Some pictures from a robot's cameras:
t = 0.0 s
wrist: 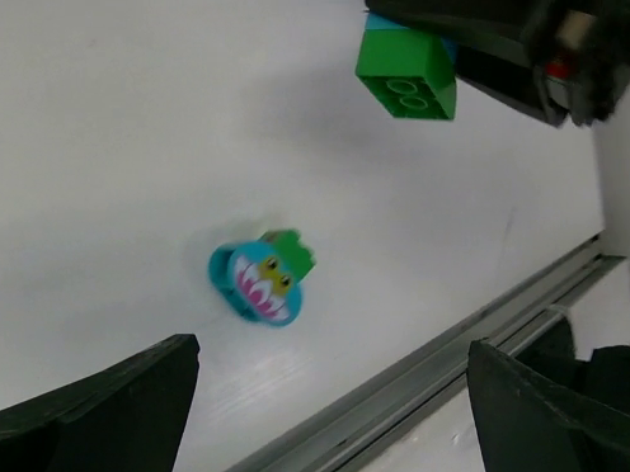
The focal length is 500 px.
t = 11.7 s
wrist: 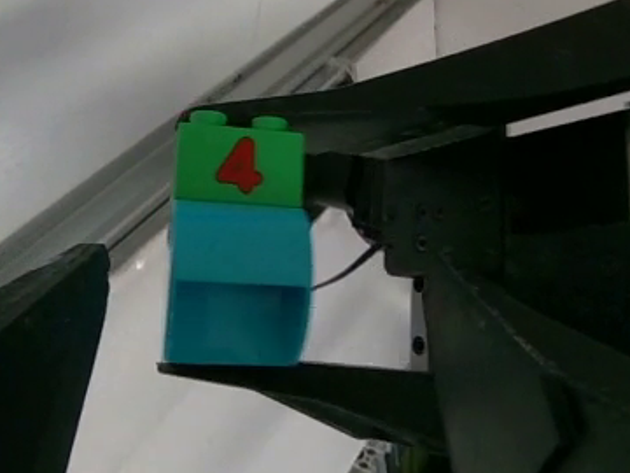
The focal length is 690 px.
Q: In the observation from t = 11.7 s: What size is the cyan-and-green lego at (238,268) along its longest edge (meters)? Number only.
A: 0.058
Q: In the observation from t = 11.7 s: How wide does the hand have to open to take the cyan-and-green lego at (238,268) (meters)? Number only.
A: 0.033
